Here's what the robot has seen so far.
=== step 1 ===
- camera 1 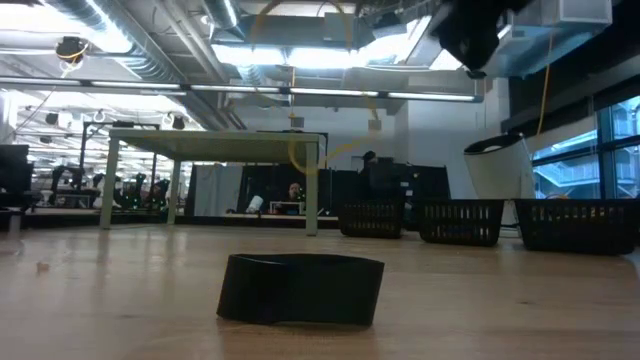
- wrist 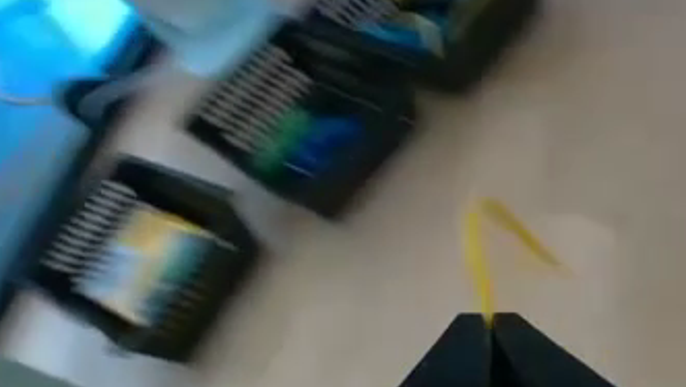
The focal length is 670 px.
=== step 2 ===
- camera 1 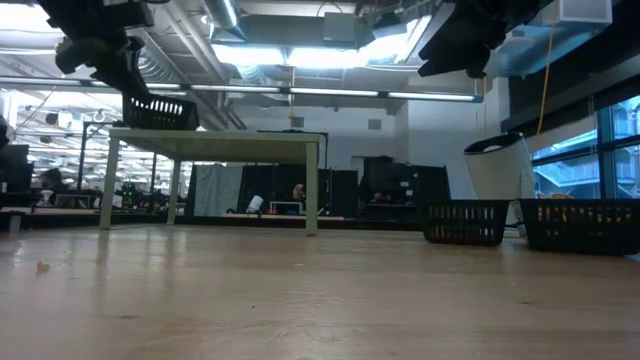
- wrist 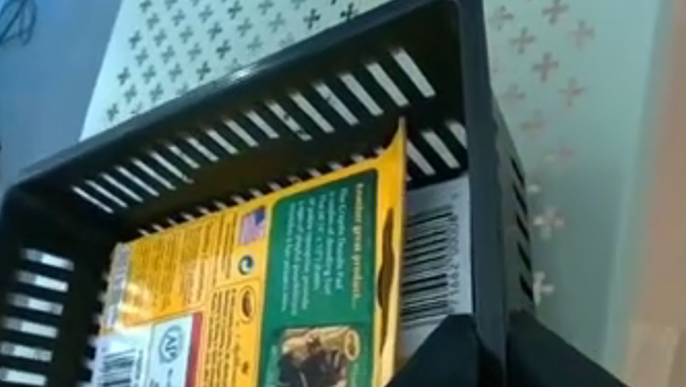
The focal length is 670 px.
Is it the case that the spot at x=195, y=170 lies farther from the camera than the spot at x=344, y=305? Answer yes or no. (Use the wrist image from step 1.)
yes
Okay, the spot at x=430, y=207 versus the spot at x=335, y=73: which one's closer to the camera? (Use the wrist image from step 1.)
the spot at x=430, y=207
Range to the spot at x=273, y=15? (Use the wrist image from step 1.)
about 627 millimeters
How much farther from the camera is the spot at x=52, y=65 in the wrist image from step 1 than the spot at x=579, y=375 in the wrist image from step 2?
3271 millimeters
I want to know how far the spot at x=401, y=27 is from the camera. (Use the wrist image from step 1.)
about 451 millimeters
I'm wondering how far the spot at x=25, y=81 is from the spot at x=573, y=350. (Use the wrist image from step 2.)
about 2901 millimeters
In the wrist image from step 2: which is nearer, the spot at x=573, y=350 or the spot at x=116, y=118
the spot at x=573, y=350
